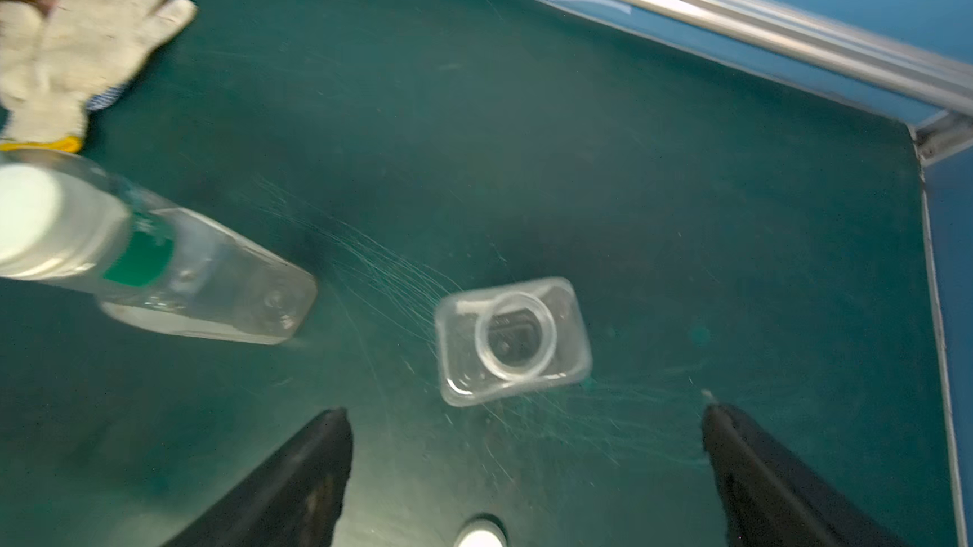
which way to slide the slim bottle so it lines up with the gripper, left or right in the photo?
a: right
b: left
a

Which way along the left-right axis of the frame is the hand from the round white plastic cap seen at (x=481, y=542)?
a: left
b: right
b

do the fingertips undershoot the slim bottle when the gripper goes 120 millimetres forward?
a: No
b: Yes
a

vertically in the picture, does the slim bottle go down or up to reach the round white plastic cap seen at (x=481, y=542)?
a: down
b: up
a

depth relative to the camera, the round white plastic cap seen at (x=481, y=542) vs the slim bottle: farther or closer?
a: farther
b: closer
a

